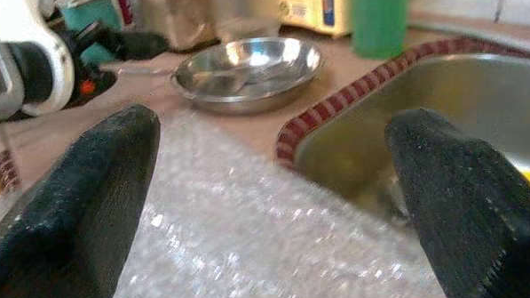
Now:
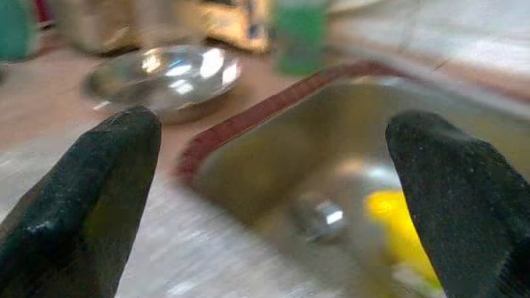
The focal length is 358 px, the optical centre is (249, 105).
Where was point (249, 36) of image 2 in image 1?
[327, 22]
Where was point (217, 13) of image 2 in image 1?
[294, 1]
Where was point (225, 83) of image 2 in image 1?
[306, 70]
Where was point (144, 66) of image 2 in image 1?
[225, 59]
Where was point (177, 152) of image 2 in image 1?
[271, 139]
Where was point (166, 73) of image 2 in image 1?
[247, 64]
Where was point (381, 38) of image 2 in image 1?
[467, 12]
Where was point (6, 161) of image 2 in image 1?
hidden
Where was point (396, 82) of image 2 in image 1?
[488, 58]
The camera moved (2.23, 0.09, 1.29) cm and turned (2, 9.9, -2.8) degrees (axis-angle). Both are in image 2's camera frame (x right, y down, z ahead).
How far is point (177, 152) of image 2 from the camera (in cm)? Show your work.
Match in image 1: (271, 139)
Lens distortion: small
Without the rotation = (271, 139) rotated by (-2, -9.9, 2.8) degrees = (207, 151)
Parallax in x = 207 - 177 = 30 px
Pixels from centre = 207 - 249 = -42 px
Depth = (focal length × move right - pixels from centre × move ahead) / parallax = (358 × 2.23 - (-42) × 1.29) / 30 = (798.34 - (-54.18)) / 30 = 852.52 / 30 = 28.4 cm
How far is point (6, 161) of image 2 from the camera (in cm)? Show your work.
Match in image 1: hidden, so can't triangulate
Depth ≈ 26.0 cm
